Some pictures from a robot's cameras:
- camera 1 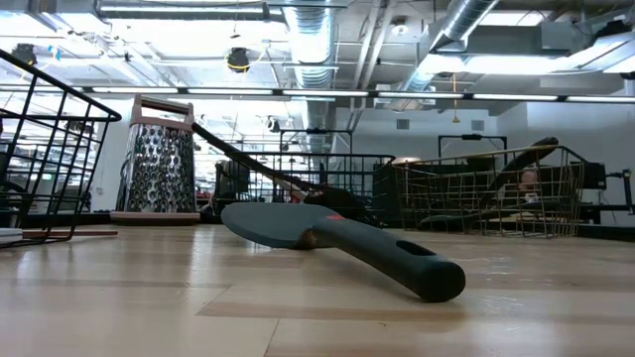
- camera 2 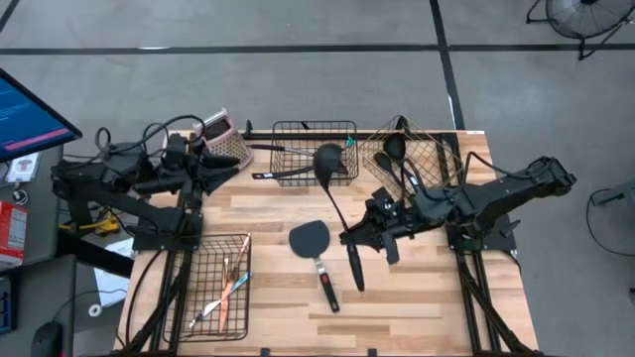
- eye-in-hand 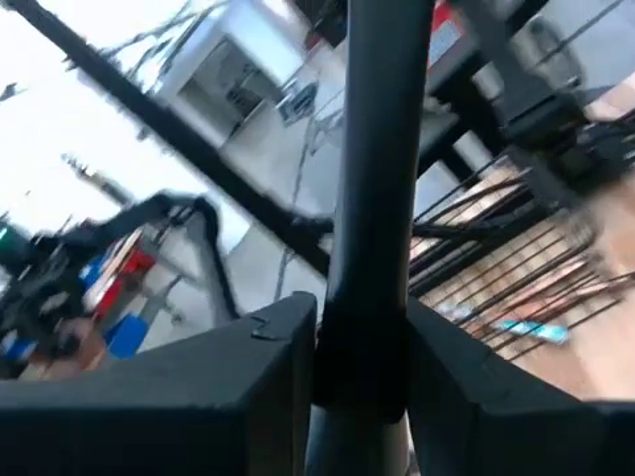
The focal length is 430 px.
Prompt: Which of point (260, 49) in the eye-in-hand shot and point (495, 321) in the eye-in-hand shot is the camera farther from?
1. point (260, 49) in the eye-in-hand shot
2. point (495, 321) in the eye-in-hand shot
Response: 1

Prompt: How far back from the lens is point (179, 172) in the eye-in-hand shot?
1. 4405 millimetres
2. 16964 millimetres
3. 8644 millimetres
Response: 1

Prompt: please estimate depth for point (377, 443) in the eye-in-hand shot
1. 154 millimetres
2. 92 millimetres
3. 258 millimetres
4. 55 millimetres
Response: 2

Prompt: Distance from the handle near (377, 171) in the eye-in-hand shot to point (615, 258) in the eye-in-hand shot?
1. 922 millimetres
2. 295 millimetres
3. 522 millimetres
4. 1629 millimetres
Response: 3

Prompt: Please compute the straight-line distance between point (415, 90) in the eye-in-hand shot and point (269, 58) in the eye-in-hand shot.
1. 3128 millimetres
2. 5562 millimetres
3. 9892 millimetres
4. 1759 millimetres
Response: 2

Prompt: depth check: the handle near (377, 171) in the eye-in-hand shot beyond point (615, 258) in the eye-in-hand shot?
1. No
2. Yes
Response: 1

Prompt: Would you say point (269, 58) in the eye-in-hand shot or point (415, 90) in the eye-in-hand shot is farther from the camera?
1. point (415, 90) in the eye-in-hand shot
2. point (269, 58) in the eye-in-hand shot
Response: 2

